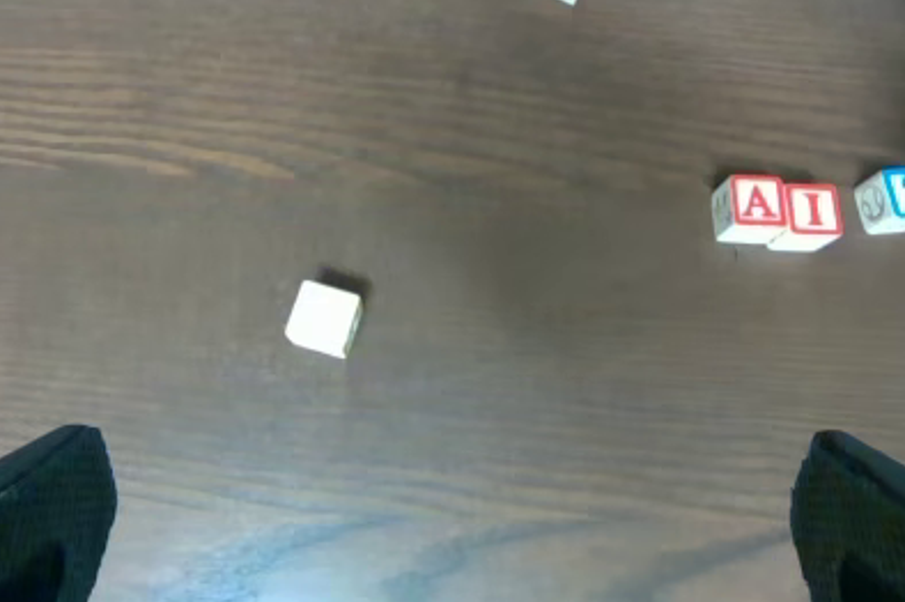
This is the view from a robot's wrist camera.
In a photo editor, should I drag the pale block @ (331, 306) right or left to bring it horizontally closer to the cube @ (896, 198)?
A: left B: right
B: right
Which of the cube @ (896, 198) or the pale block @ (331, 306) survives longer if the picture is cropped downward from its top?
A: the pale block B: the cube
A: the pale block
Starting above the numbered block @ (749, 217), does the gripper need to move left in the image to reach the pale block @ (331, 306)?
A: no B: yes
B: yes
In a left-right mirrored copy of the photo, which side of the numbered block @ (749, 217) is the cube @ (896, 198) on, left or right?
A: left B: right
A: left
